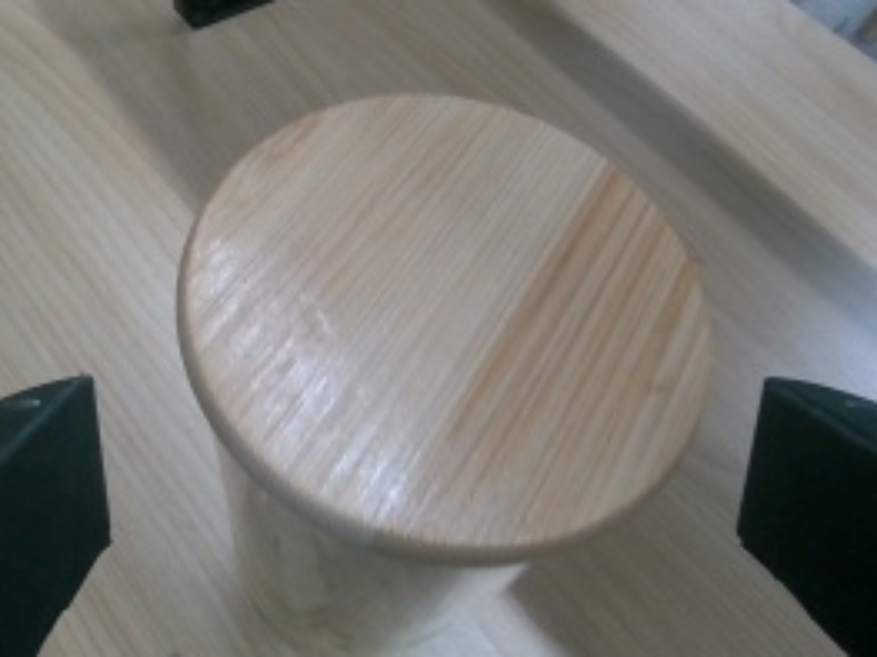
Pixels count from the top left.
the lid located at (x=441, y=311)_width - 73 mm.
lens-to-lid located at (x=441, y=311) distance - 100 mm.
